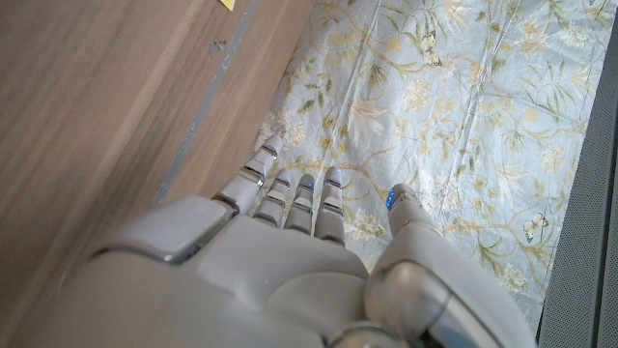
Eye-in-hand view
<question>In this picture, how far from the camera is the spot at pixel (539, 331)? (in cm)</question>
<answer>59.0 cm</answer>
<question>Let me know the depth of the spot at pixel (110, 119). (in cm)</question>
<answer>14.2 cm</answer>
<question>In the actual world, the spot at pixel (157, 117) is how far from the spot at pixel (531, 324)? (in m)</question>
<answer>0.907 m</answer>
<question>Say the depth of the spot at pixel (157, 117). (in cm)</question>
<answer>18.3 cm</answer>
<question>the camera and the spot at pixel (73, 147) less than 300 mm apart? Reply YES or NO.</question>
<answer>YES</answer>
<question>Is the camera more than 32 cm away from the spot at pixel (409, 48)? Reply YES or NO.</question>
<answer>YES</answer>
